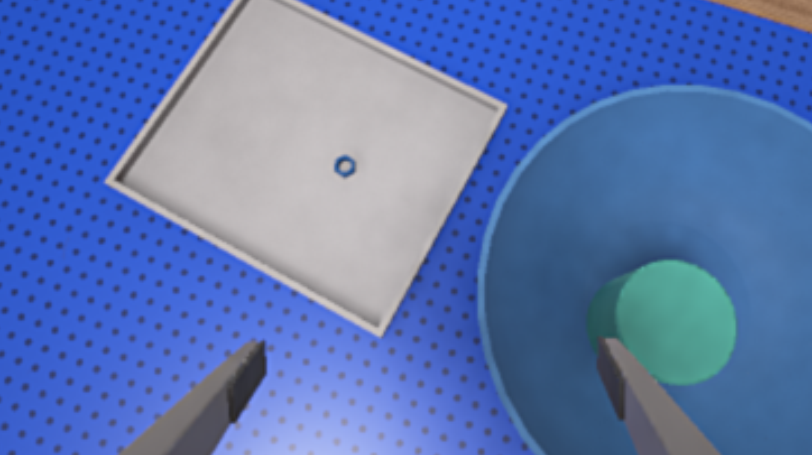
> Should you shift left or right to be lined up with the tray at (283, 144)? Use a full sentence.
The lateral correction needed for the tray at (283, 144) is to the left.
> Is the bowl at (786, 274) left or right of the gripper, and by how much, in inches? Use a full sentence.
Taken left-right from the claw, the bowl at (786, 274) is located 6.3 inches right.
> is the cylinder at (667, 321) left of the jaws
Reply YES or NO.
NO.
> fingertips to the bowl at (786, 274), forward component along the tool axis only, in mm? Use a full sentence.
The remaining forward travel before the fingers are even with the bowl at (786, 274) is 134 millimetres.
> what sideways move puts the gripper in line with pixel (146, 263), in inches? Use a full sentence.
To be in line with pixel (146, 263), the fingertips should slide 5.7 inches left.
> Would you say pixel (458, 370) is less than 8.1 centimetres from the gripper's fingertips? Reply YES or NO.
NO.
